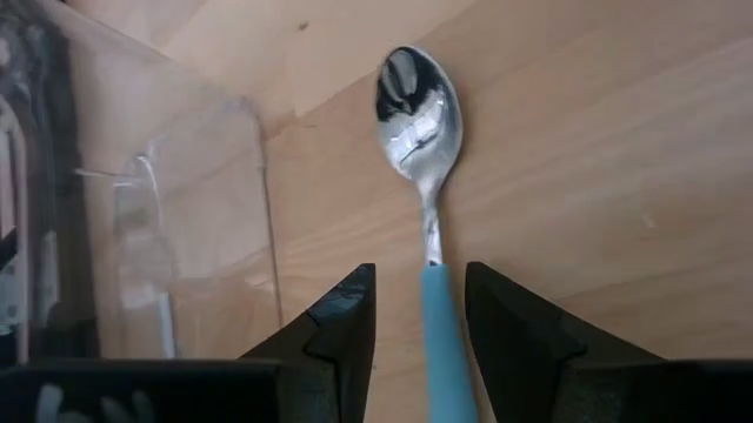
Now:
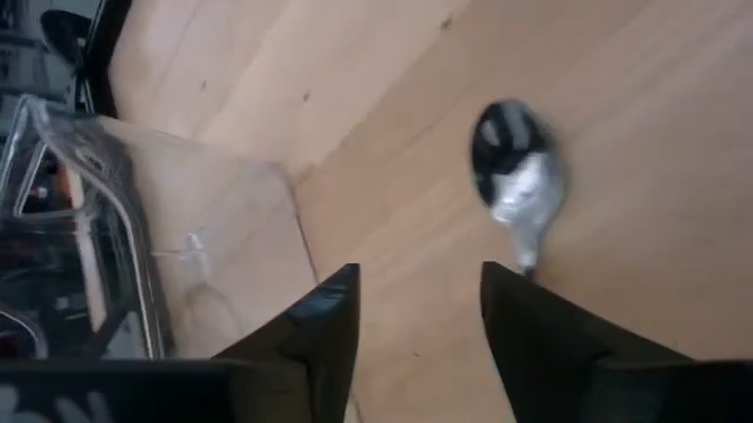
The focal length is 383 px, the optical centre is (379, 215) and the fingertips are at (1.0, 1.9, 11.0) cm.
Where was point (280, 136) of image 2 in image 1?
[262, 69]
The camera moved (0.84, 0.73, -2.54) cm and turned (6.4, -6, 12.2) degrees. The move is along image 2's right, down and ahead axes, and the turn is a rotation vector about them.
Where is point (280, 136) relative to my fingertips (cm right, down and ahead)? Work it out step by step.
In image 1: (262, 69)
Lens distortion: small
With the camera's turn undone = (262, 69) rotated by (-6.4, 6, -12.2) degrees = (285, 141)
Shift in x = 285 - 280 = 5 px, too small to triangulate
Depth by eye ≈ 21.4 cm
Right of the camera = (x - centre x) · depth / focal length = (280 - 379) · 21.4 / 383 = -5.5 cm
Down from the camera = (y - centre y) · depth / focal length = (136 - 215) · 21.4 / 383 = -4.4 cm
From the fingertips = (right, down, depth) - fingertips = (-5.5, -4.4, 21.4) - (1.0, 1.9, 11.0) = (-6.5, -6.3, 10.4) cm
Is that point where the fingertips would close? no
